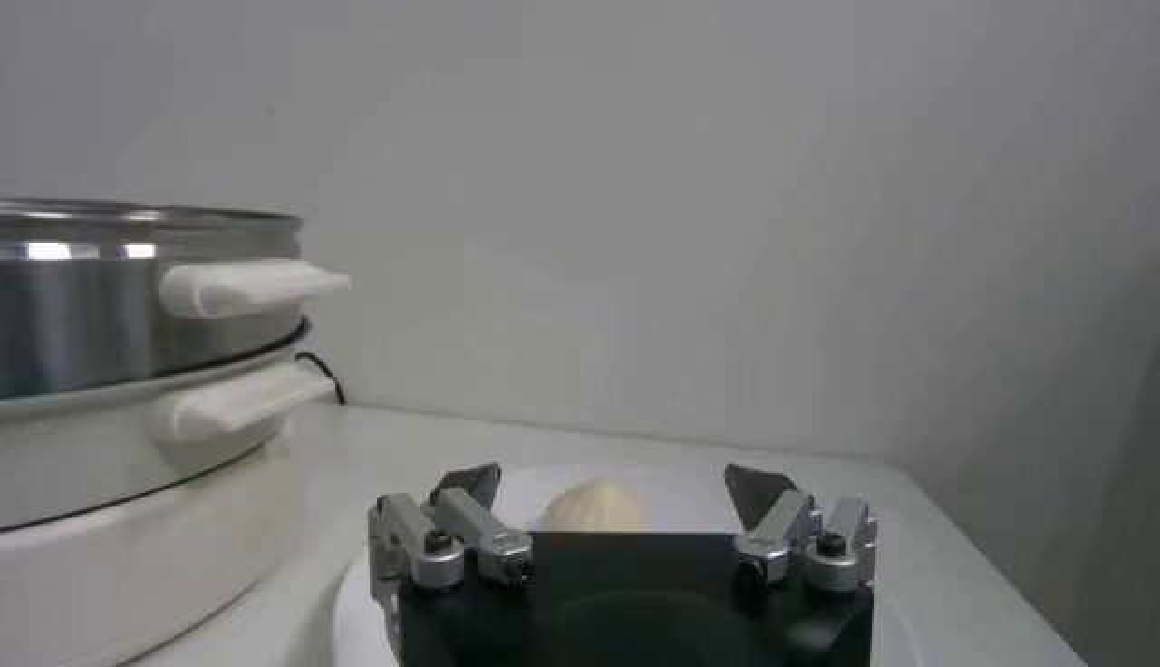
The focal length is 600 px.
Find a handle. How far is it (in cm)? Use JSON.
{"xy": [214, 290], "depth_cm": 26.3}
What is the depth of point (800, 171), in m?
0.556
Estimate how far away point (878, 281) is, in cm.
56.5
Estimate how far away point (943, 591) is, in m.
0.403
